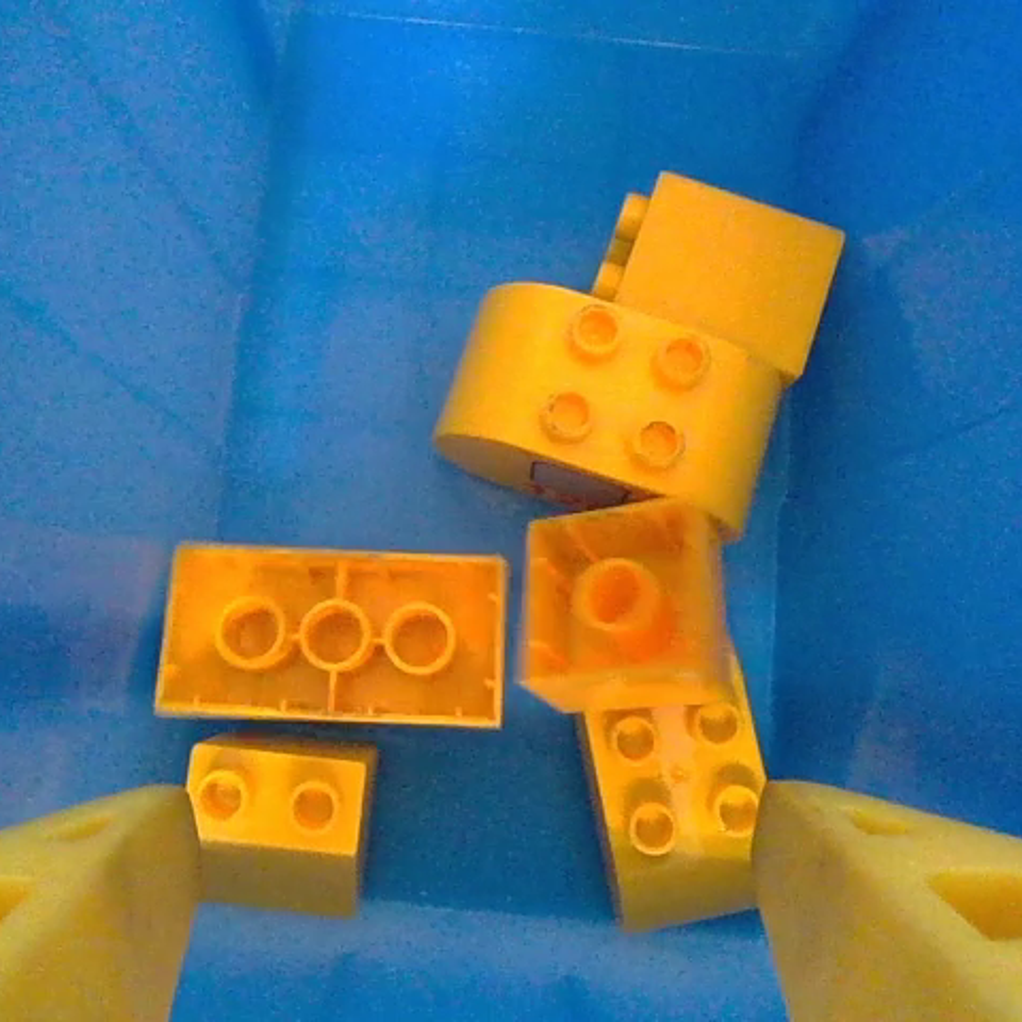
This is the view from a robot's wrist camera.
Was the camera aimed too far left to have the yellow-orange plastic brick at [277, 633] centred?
no
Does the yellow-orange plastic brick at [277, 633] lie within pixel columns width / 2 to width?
no
